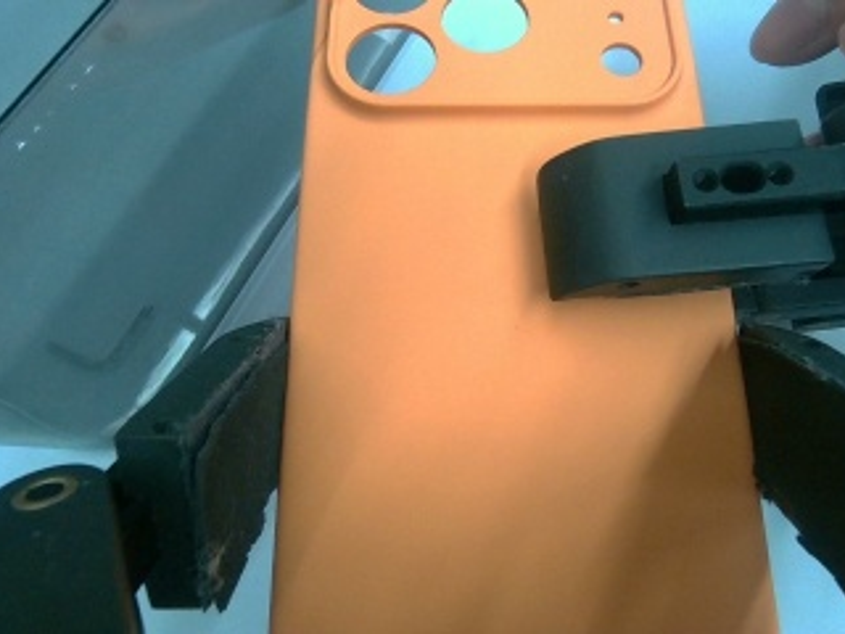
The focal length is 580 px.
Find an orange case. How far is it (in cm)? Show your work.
Position in the image: (518, 495)
Edges: (294, 317), (732, 317)
Size in pixels = 732 - 294 = 438 px
Physical size: about 6.7 cm
Depth = focal length * physical size / size in pixels = 580 * 6.7 / 438 = 8.9 cm
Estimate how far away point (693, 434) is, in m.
0.084
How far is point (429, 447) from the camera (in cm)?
8.5
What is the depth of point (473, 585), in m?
0.081
